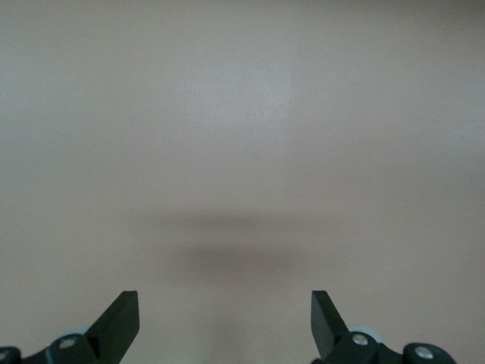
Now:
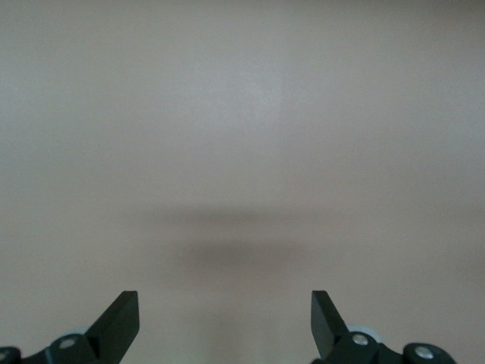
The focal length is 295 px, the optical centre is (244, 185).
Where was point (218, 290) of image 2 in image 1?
[221, 285]
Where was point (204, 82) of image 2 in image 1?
[215, 78]
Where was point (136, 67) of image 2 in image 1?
[147, 62]
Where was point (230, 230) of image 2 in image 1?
[235, 226]
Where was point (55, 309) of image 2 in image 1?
[58, 300]
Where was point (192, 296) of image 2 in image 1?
[195, 291]
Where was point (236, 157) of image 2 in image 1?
[243, 153]
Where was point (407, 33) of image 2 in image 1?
[415, 36]
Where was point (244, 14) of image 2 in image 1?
[255, 13]
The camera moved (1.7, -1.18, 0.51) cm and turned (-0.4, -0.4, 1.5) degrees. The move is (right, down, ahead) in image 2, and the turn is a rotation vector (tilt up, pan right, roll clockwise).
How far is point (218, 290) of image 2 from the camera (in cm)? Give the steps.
Match in image 1: (221, 285)
Lens distortion: small
Without the rotation = (221, 285) rotated by (0.4, 0.4, -1.5) degrees = (226, 283)
Parallax in x = 226 - 218 = 8 px, too small to triangulate
Depth: about 63.5 cm
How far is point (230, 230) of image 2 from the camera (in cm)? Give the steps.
Match in image 1: (235, 226)
Lens distortion: small
Without the rotation = (235, 226) rotated by (0.4, 0.4, -1.5) degrees = (238, 224)
Parallax in x = 238 - 230 = 8 px, too small to triangulate
Depth: about 61.6 cm
